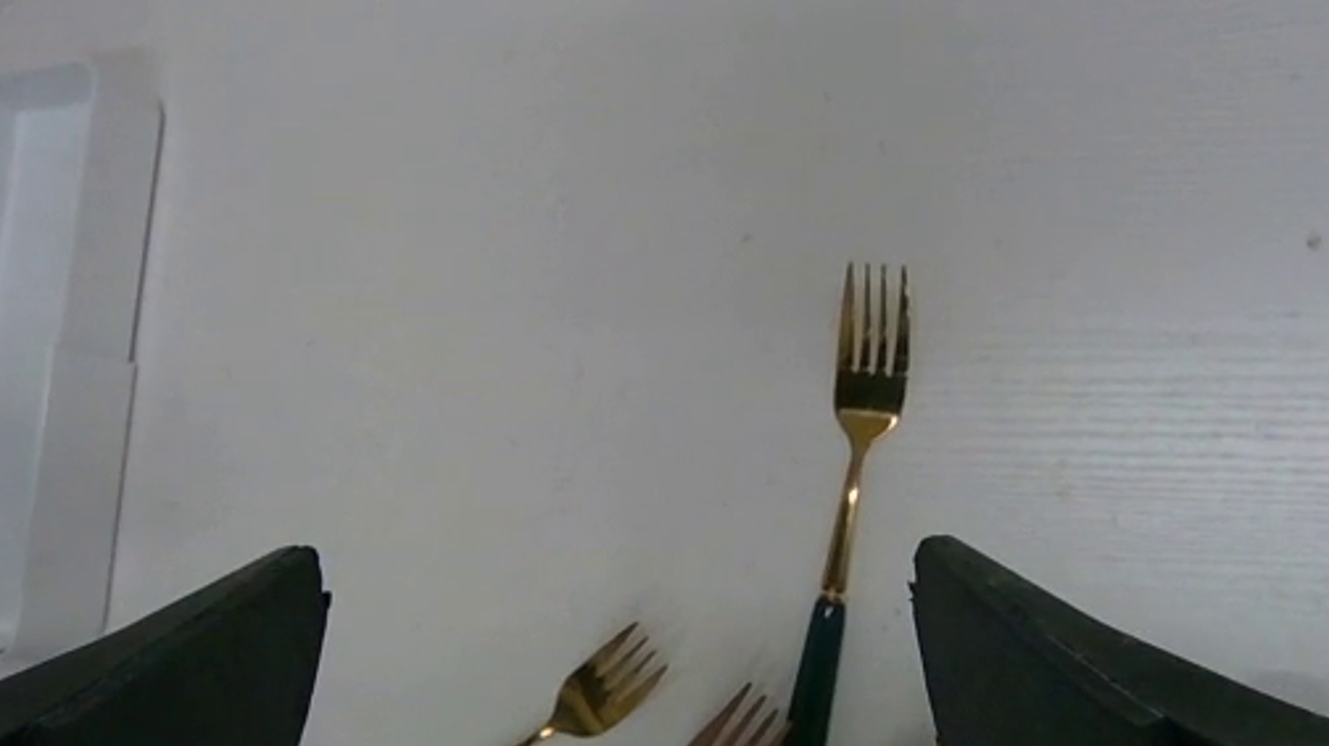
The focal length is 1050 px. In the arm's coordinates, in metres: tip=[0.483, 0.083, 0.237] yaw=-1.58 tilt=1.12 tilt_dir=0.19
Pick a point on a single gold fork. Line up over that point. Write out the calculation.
Single gold fork: pixel (808, 699)
Where the gripper would land: (884, 610)
Gap right in the picture ≈ -0.025 m
Gap up in the picture ≈ -0.028 m
Picture right, in the arm's axes = (cos(yaw), sin(yaw)) = (cos(-1.58), sin(-1.58)) = (-0.009, -1.000)
Picture up, in the arm's axes = (-sin(yaw), cos(yaw)) = (1.000, -0.009)
Move = gap right × picture right + gap up × picture up = -0.025 × (-0.009, -1.000) + (-0.028) × (1.000, -0.009) = (-0.028, 0.025) m
Goal = tip + move = (0.483, 0.083) + (-0.028, 0.025) = (0.455, 0.108) m
Length of the move = √((-0.028)² + 0.025²) = 0.038 m
Lined up to begin with (within 0.02 m)? 0.038 ≥ 0.02, so no
